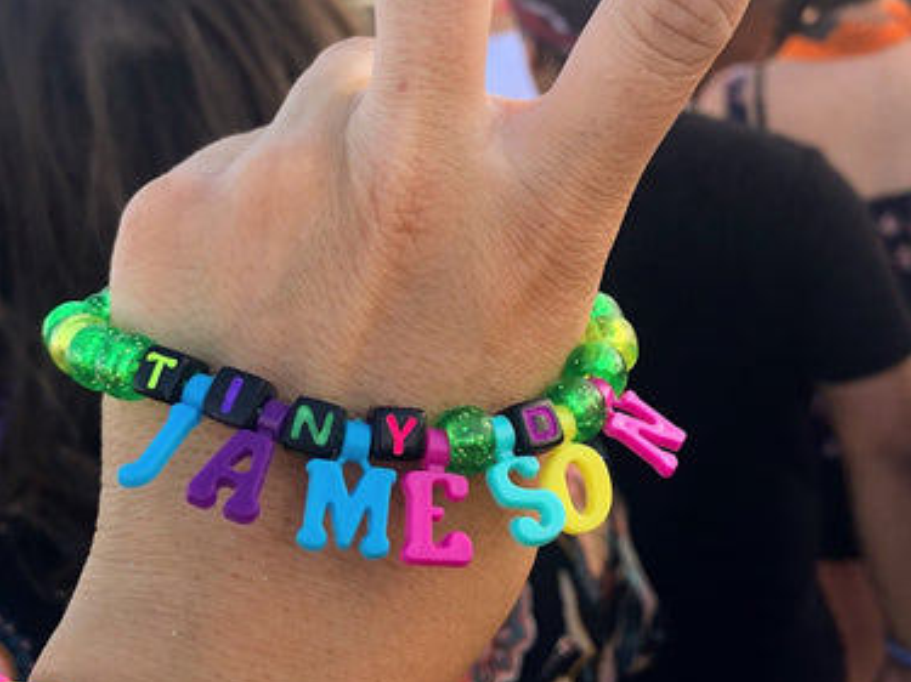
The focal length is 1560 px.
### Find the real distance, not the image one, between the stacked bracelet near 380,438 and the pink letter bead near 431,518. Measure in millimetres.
13

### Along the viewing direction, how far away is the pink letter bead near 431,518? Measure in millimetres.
195

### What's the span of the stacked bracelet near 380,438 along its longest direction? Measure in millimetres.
78

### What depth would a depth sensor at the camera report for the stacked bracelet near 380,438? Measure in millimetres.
192

